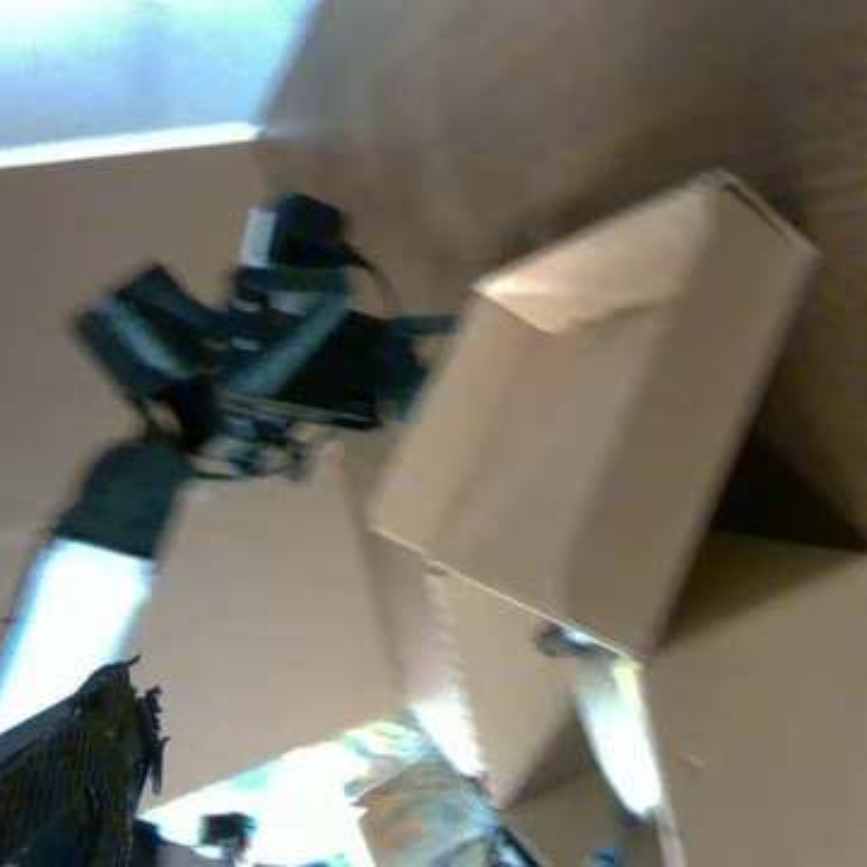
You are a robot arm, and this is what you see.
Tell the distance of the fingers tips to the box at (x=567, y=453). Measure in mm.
221 mm.
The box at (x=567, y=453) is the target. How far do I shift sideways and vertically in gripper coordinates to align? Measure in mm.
Right: 13 mm, down: 68 mm.
